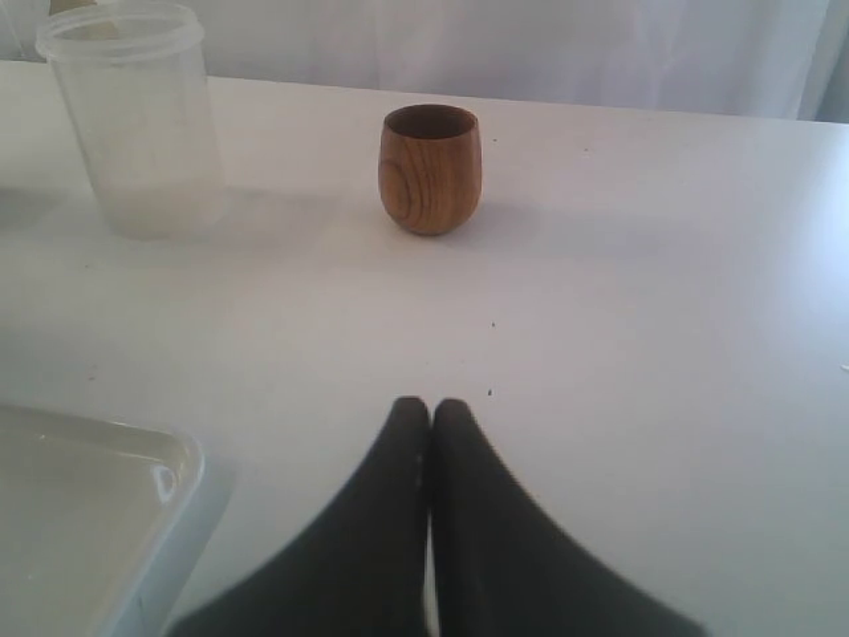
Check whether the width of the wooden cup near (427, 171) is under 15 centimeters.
yes

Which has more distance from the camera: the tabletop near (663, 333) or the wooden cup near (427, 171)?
the wooden cup

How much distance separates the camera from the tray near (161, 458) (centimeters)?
33.1 centimeters

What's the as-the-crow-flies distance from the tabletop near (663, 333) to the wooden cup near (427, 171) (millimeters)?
198 millimeters

